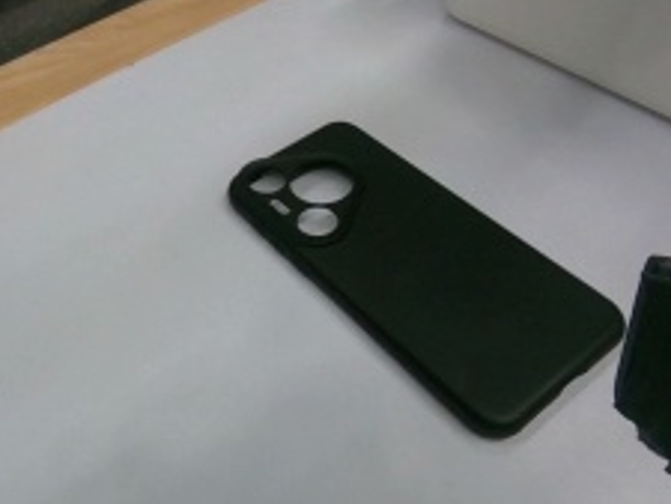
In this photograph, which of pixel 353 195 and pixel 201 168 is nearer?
pixel 353 195

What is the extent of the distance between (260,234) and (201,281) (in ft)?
0.118

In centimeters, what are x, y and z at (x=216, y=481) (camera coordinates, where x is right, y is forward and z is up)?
(-4.1, 21.8, -7.9)

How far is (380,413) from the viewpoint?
0.779ft

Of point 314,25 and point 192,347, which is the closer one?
point 192,347

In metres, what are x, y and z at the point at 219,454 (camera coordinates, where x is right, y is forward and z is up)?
(-0.041, 0.224, -0.071)

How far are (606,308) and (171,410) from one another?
167 mm

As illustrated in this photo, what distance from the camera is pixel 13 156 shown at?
12.80 inches

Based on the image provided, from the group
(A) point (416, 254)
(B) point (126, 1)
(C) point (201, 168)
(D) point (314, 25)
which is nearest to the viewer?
(A) point (416, 254)

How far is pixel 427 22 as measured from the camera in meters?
0.405

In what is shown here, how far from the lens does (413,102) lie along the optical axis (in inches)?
13.91

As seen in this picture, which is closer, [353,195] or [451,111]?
[353,195]

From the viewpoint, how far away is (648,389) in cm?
9.3

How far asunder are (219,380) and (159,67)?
0.217 m

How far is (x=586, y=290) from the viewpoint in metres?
0.264

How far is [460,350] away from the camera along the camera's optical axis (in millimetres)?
245

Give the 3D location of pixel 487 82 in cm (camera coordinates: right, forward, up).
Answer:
(8.1, 36.6, 9.2)

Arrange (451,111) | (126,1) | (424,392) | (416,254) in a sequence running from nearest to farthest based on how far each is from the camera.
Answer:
(424,392)
(416,254)
(451,111)
(126,1)

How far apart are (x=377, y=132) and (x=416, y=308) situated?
0.116 meters

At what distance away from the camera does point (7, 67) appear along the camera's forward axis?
1.360 ft

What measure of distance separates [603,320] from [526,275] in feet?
0.103

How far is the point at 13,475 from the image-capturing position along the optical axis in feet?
0.707

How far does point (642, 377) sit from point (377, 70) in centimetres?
30.5
